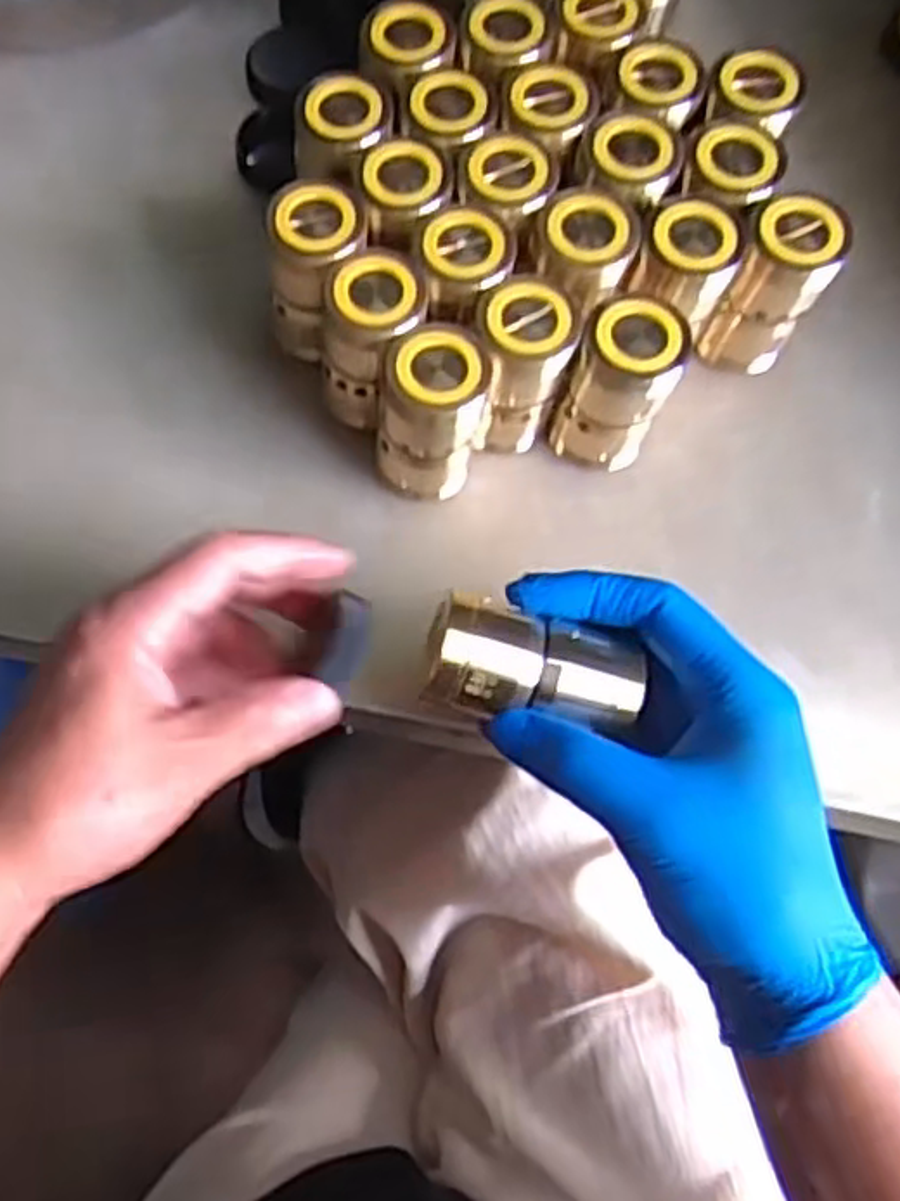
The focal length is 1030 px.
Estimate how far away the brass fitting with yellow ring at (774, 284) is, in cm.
43.1
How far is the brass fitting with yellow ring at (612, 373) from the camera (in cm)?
41.7
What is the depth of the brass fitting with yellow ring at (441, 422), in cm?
41.3
